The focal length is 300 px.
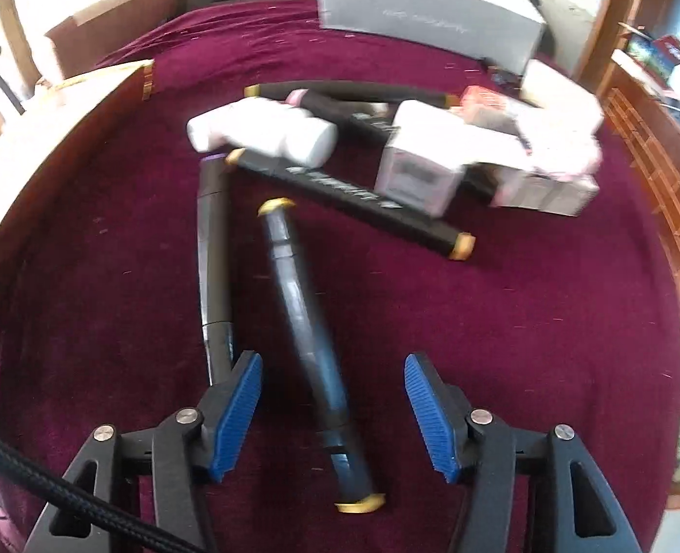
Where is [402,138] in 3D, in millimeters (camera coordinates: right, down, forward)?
(30, -65, 129)

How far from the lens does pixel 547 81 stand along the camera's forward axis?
217 mm

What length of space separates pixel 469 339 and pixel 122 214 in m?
0.212

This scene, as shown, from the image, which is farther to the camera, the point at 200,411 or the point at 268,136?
the point at 268,136

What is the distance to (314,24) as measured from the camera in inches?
12.58

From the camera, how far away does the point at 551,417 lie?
108mm

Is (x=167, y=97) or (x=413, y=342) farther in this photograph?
(x=167, y=97)

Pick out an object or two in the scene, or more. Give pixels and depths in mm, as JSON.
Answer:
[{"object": "purple-tipped marker", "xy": [213, 254], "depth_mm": 127}]

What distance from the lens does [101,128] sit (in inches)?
7.04

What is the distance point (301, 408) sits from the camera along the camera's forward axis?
11.1 cm

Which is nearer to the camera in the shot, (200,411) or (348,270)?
(200,411)

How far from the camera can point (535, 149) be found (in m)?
0.145

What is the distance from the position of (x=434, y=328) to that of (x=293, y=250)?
7.1cm

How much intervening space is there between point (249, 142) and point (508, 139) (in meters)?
0.157

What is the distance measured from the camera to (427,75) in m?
0.247

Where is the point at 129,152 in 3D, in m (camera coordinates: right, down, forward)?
(-0.168, -0.101, 0.183)

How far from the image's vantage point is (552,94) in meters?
0.226

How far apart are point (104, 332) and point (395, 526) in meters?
0.165
